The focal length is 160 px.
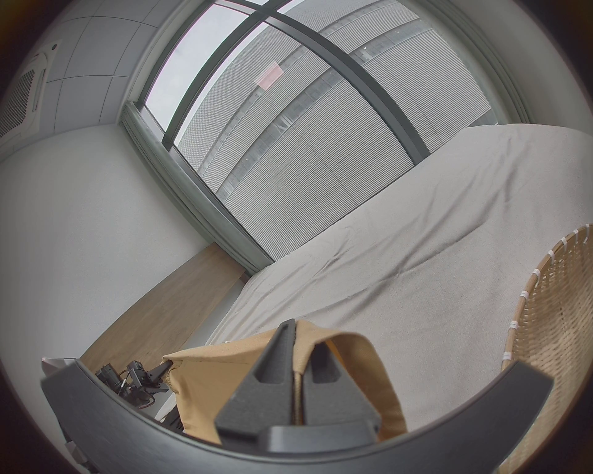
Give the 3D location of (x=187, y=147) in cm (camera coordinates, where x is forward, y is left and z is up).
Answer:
(122.4, 103.4, 85.1)

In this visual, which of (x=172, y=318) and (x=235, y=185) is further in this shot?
(x=235, y=185)

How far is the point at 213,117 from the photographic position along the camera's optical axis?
104.0 cm

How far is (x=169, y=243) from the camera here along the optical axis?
109.4cm

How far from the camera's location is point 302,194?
3.704ft

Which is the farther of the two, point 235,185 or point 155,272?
point 235,185

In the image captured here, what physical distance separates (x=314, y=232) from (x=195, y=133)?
1377 mm

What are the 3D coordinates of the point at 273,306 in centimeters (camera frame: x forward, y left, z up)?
(63.5, 9.4, -29.0)

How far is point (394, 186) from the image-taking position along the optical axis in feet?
2.454

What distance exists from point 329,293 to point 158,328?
1007 mm

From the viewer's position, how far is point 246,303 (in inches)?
35.90

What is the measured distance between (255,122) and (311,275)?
1108 mm

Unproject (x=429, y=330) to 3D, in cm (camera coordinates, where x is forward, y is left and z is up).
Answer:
(17.8, -20.4, -14.3)

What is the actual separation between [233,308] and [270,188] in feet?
2.995

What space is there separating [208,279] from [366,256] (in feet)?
3.728

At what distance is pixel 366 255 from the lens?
0.475m

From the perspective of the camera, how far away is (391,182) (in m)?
0.927

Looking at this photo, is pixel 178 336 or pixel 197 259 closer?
pixel 178 336

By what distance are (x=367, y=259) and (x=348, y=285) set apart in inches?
3.93

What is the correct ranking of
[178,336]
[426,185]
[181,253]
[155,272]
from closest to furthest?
1. [426,185]
2. [178,336]
3. [155,272]
4. [181,253]

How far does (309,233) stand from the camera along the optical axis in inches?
48.32

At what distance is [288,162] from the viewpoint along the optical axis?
3.492 ft

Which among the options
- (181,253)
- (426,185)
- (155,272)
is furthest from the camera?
(181,253)
